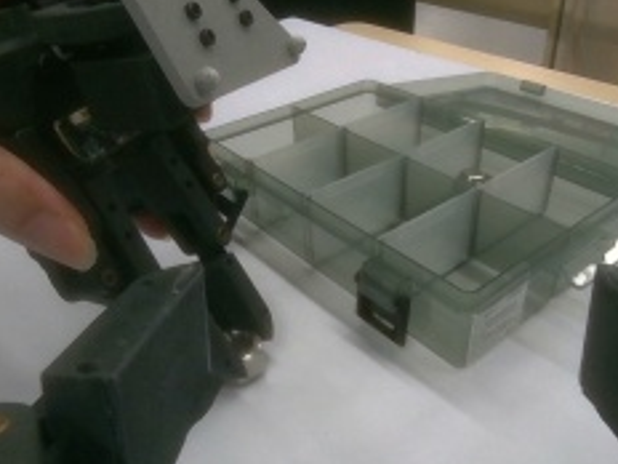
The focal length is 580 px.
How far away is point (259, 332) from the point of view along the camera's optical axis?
0.763ft

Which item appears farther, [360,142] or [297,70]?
[297,70]

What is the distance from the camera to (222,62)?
161 millimetres

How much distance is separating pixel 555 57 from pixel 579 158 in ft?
5.33

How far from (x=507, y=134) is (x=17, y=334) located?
10.38 inches

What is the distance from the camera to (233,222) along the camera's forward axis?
0.801 ft

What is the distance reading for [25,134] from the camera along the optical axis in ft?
0.55

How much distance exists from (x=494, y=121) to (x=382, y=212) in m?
0.17

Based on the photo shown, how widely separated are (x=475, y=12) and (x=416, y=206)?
1801 mm

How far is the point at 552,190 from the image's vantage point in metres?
0.30

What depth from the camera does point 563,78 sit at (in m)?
0.55

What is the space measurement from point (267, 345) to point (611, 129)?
0.973 ft

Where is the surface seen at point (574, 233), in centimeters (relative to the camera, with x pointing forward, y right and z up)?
(22.9, 10.8, -0.1)

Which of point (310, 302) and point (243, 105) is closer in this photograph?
point (310, 302)

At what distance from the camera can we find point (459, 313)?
0.672 feet

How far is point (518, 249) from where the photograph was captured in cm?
25.5

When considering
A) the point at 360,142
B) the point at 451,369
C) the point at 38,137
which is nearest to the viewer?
the point at 38,137

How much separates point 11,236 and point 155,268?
45mm

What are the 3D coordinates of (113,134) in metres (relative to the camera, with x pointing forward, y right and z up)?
(0.184, -0.060, 0.030)

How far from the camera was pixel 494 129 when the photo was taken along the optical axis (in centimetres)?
32.3

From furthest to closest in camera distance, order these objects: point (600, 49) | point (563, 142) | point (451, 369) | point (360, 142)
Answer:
point (600, 49) → point (563, 142) → point (360, 142) → point (451, 369)

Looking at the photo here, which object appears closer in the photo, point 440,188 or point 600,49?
point 440,188

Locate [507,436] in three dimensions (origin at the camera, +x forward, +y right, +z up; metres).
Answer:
(0.199, 0.071, -0.073)
